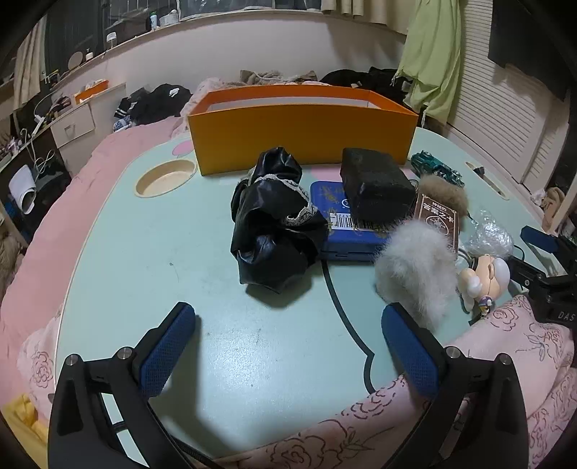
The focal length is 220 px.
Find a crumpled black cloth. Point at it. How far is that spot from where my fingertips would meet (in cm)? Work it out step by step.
Where the fingertips would meet: pixel (286, 299), depth ≈ 13.1 cm
Crumpled black cloth: pixel (274, 224), depth ≈ 11.0 cm
Ahead = object depth - fingertip depth = 11.0 - 13.1 = -2.1 cm
Right of the fingertips ≈ -0.6 cm
Down from the fingertips ≈ -4.3 cm
Distance = √(ahead² + right² + down²) = √((-2.1)² + (-0.6)² + (-4.3)²) = 4.8 cm
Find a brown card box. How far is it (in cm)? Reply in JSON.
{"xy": [438, 217], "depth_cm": 13.9}
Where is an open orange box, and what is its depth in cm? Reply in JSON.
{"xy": [303, 132], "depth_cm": 18.9}
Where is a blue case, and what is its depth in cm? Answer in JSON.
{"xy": [332, 202], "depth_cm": 14.5}
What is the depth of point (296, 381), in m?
0.090
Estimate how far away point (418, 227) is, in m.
0.098
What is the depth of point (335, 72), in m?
1.014
